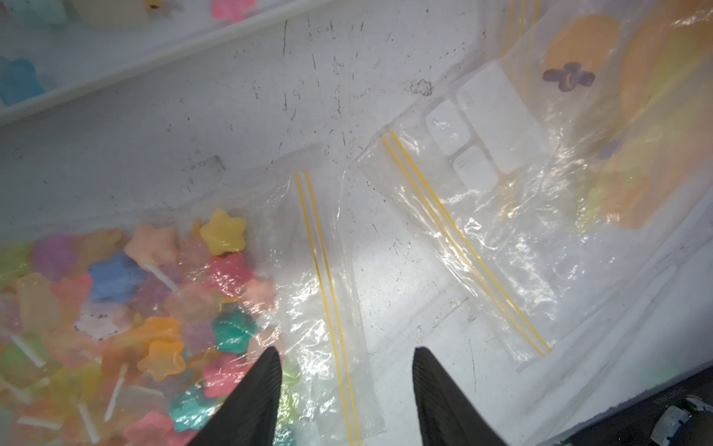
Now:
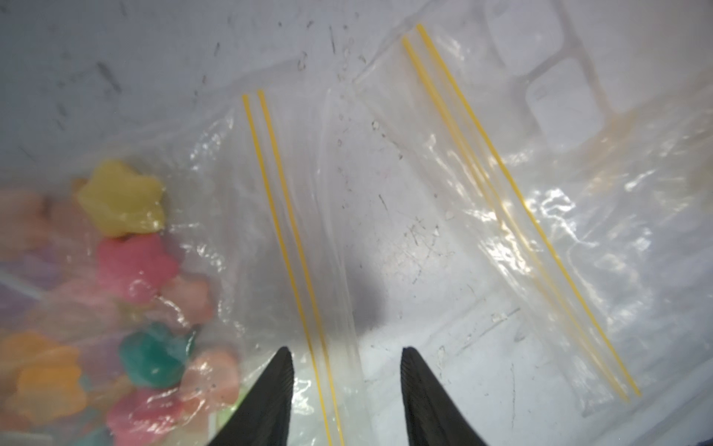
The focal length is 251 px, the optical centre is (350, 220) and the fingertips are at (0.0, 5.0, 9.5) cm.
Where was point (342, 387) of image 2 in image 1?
[352, 359]
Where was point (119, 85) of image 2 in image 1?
[224, 166]
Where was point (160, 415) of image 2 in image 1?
[237, 371]
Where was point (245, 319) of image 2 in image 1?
[291, 307]
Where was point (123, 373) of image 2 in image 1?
[214, 343]
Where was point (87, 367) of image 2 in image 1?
[194, 338]
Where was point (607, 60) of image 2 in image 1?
[495, 146]
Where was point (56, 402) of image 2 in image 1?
[170, 363]
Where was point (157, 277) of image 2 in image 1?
[240, 280]
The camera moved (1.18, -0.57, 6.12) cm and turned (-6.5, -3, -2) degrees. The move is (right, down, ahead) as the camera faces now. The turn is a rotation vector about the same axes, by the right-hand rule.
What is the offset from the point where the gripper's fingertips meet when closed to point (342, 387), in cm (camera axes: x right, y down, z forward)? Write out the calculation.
Same point in image 1: (352, 359)
Lens distortion: small
Corrected for the turn = (352, 359) rotated by (6.5, 3, 2) degrees = (361, 324)
Disparity in y = 324 − 387 = -63 px
Pixels from centre = 324 − 220 = 104 px
Depth = (focal length × move down − pixels from centre × move ahead) / disparity = (251 × (-0.57) − 104 × 6.12) / (-63) = (-143.07 − 636.48) / (-63) = -779.55 / (-63) = 12.4 cm
Right of the camera ≈ -0.4 cm
Down from the camera ≈ 7.8 cm
Offset = (right, down, depth) − fingertips = (-0.4, 7.8, 12.4) − (0.0, 5.0, 9.5) = (-0.4, 2.8, 2.9) cm
If I closed now, would that point be between the fingertips? no
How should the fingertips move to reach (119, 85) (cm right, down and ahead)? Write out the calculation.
Same point in image 1: (224, 166)
Lens distortion: small
Corrected for the turn = (224, 166) rotated by (6.5, 3, 2) degrees = (239, 133)
Disparity in x = 239 − 119 = 120 px
Pixels from centre = 239 − 350 = -111 px
Depth = (focal length × move right − pixels from centre × move ahead) / disparity = (251 × 1.18 − (-111) × 6.12) / 120 = (296.18 − (-679.32)) / 120 = 975.5 / 120 = 8.1 cm
Right of the camera ≈ -7.5 cm
Down from the camera ≈ -4.1 cm
Offset = (right, down, depth) − fingertips = (-7.5, -4.1, 8.1) − (0.0, 5.0, 9.5) = (-7.5, -9.1, -1.4) cm
If I closed now, would that point be between the fingertips? no
